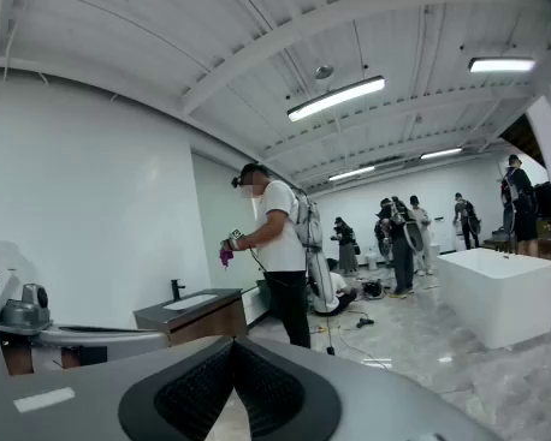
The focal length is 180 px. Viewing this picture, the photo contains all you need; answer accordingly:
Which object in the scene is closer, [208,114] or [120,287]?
[120,287]

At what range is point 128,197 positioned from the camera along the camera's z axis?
110.5 centimetres

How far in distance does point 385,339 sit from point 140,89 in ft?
10.085

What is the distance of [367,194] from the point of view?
3.949 meters

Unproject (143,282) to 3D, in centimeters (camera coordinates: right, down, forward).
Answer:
(-95.9, 45.3, 106.1)

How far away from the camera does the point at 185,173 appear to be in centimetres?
167.8

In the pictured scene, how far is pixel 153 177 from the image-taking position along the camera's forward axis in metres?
1.339

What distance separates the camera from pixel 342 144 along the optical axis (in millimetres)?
3408

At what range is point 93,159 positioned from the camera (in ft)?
2.946

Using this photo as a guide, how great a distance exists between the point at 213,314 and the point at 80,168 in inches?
55.33

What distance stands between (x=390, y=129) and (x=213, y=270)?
3788 mm

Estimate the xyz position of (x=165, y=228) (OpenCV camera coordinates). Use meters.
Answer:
(-0.917, 0.055, 1.344)

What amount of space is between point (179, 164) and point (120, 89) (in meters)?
0.877

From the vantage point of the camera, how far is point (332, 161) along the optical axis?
3.988 metres

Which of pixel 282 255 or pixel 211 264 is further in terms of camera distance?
pixel 211 264

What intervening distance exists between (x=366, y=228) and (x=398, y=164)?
155.3cm

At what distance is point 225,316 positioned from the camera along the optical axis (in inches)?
44.84

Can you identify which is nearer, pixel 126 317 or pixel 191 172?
pixel 126 317

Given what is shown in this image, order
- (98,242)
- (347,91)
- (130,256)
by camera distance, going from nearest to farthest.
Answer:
(98,242) < (130,256) < (347,91)

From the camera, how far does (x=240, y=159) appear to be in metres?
2.719

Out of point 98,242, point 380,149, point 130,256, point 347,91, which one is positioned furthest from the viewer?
point 380,149

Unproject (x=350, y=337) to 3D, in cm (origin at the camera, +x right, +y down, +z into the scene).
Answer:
(75.1, 105.8, 149.8)

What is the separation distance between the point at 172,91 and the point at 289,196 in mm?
1632
